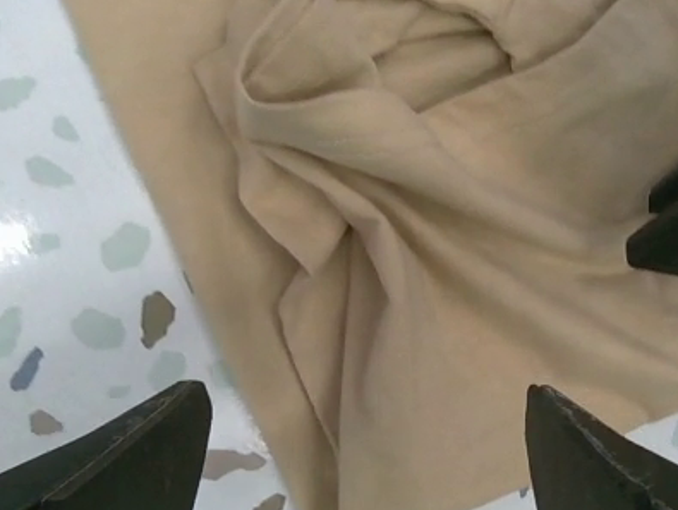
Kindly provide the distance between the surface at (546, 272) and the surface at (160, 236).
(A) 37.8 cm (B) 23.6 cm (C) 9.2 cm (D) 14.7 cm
D

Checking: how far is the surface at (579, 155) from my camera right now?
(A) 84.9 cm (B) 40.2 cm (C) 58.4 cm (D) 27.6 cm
D

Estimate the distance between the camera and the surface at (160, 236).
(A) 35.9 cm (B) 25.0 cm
B

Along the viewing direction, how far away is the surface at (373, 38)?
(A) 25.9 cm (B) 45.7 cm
A

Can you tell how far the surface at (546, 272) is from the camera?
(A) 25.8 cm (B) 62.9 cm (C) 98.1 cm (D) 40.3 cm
A

